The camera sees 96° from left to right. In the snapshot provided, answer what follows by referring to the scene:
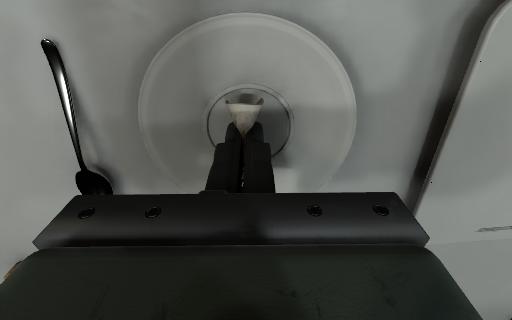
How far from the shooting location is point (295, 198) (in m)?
0.08

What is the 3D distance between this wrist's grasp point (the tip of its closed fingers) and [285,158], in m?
0.04

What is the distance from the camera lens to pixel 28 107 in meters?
0.17

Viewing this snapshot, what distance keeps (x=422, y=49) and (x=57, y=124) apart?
0.27 metres

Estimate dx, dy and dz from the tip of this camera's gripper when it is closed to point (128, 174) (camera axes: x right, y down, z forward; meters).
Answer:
(-0.106, 0.031, 0.042)

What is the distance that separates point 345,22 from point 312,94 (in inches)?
1.79

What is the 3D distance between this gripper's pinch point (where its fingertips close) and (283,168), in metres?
0.05

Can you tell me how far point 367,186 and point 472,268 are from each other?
0.737 feet

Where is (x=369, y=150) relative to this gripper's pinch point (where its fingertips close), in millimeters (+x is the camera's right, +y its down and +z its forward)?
(103, 10, 30)

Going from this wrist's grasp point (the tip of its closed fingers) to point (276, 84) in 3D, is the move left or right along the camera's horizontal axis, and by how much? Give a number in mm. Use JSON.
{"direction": "right", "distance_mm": 21}

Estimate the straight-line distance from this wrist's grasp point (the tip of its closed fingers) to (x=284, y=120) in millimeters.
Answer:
31

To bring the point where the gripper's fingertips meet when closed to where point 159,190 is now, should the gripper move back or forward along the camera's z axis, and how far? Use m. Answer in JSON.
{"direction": "forward", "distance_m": 0.053}

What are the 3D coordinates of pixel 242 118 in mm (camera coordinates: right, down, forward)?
(-8, -24, 133)

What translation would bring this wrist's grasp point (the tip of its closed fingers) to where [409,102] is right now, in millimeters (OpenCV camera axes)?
(121, -24, 6)

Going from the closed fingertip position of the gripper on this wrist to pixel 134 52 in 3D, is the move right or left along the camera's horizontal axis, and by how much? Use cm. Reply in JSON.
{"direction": "left", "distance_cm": 7.1}

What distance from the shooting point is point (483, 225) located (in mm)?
221

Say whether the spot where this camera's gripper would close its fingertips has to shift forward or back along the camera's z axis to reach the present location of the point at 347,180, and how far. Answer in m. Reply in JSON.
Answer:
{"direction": "forward", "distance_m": 0.048}

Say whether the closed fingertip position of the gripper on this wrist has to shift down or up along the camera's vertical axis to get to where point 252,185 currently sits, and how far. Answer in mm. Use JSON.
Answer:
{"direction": "down", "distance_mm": 29}

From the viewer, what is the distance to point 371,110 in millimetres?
172

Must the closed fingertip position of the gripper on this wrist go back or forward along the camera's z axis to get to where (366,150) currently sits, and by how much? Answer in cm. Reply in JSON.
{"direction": "forward", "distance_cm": 3.0}
